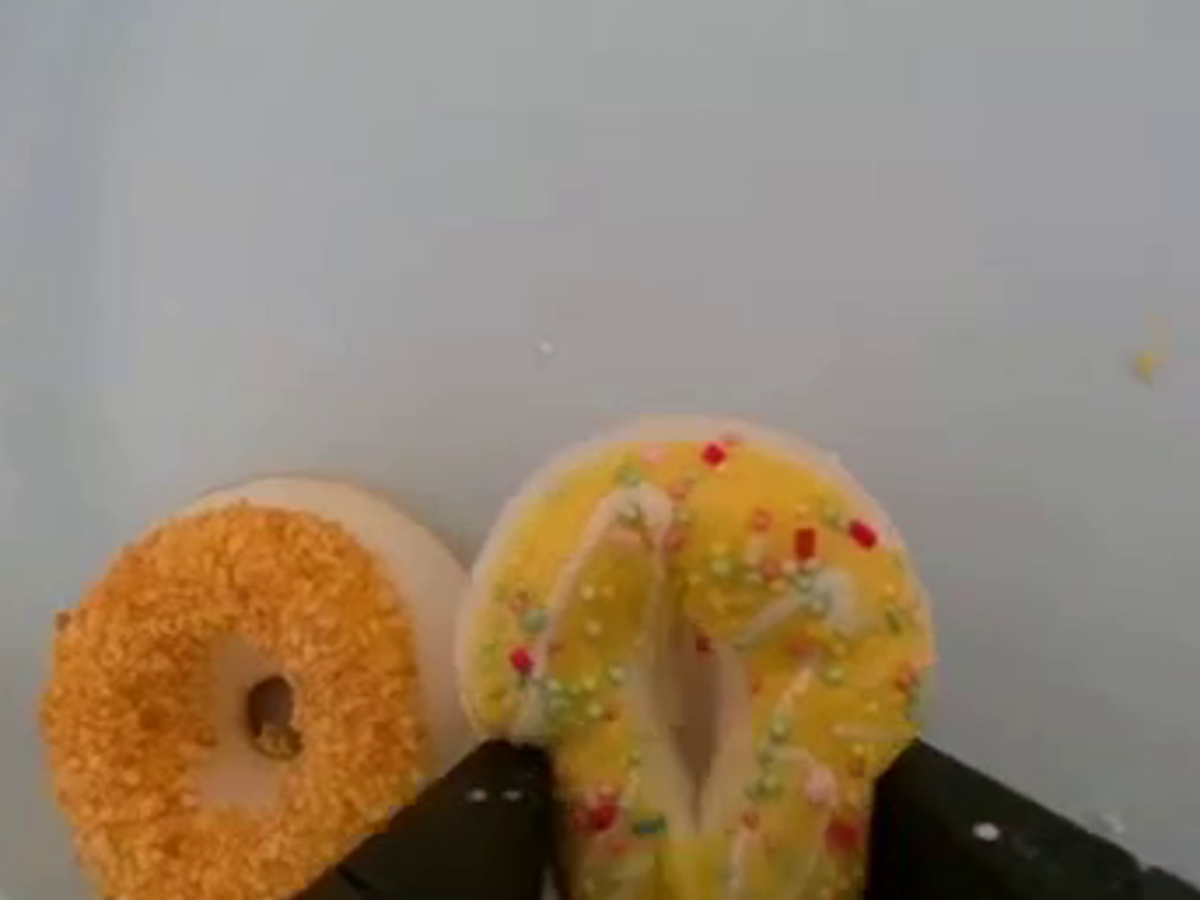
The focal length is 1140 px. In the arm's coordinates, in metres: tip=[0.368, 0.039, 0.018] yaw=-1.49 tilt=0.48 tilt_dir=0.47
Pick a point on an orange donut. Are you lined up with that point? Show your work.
Orange donut: pixel (243, 716)
Spot straight below the gripper: (700, 767)
Gap right in the picture ≈ -0.043 m
Gap up in the picture ≈ 0.004 m
Picture right, in the arm's axes = (cos(yaw), sin(yaw)) = (cos(-1.49), sin(-1.49)) = (0.081, -0.997)
Picture up, in the arm's axes = (-sin(yaw), cos(yaw)) = (0.997, 0.081)
Move = gap right · picture right + gap up · picture up = -0.043 · (0.081, -0.997) + 0.004 · (0.997, 0.081) = (0.001, 0.043) m
Goal = tip + move = (0.368, 0.039) + (0.001, 0.043) = (0.369, 0.082) m
Length of the move = √(0.001² + 0.043²) = 0.043 m
Lined up (within 0.02 m)? 0.043 ≥ 0.02, so no
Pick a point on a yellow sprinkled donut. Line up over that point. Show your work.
Yellow sprinkled donut: pixel (687, 695)
Spot straight below the gripper: (700, 767)
Gap right in the picture ≈ 0.000 m
Gap up in the picture ≈ 0.007 m
Picture right, in the arm's axes = (cos(yaw), sin(yaw)) = (cos(-1.49), sin(-1.49)) = (0.081, -0.997)
Picture up, in the arm's axes = (-sin(yaw), cos(yaw)) = (0.997, 0.081)
Move = gap right · picture right + gap up · picture up = 0.000 · (0.081, -0.997) + 0.007 · (0.997, 0.081) = (0.007, 0.001) m
Goal = tip + move = (0.368, 0.039) + (0.007, 0.001) = (0.375, 0.040) m
Length of the move = √(0.007² + 0.001²) = 0.007 m
Already lined up (within 0.02 m)? 0.007 < 0.02, so yes
